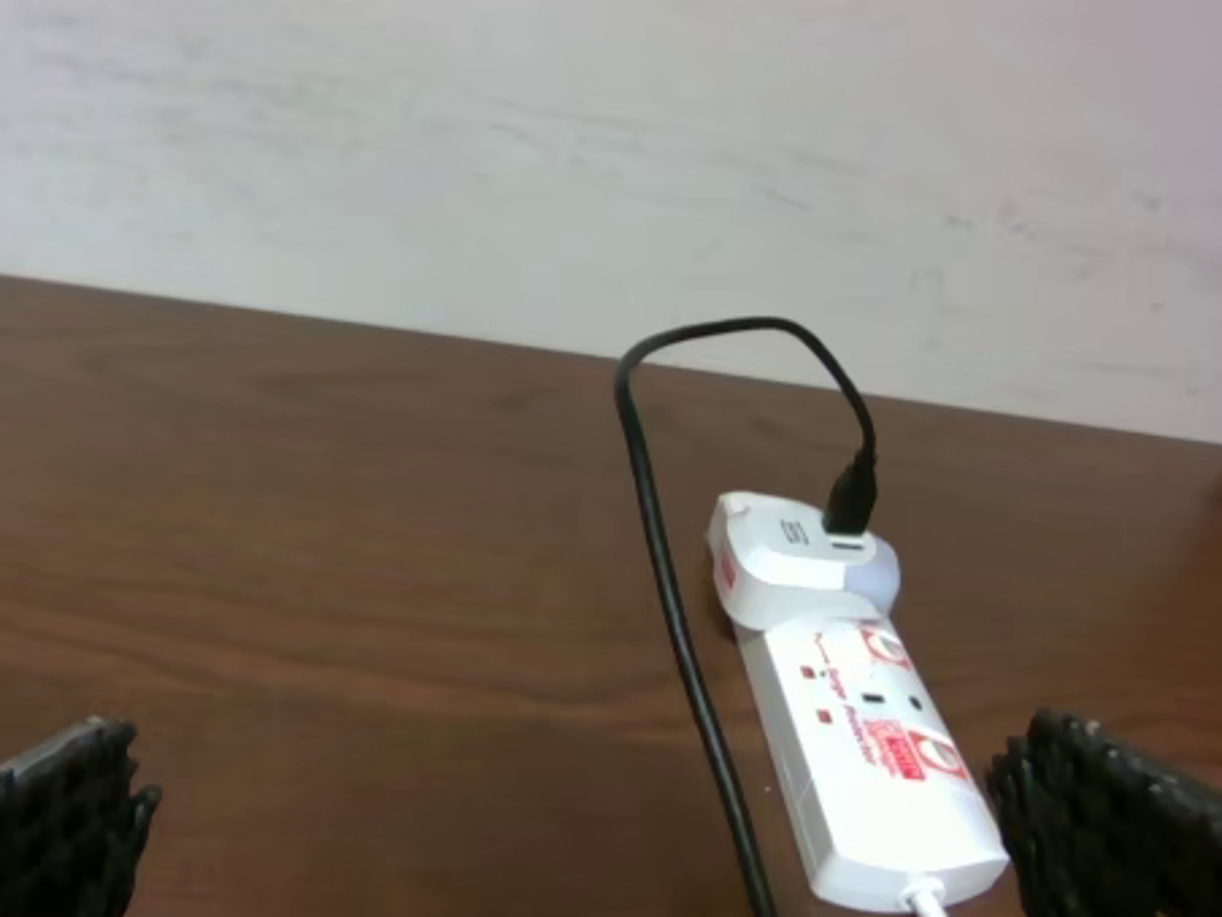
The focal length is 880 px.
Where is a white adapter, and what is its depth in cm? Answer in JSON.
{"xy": [888, 807], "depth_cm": 27.9}
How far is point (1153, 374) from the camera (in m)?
0.635
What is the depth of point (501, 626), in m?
0.362
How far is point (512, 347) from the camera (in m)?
0.605
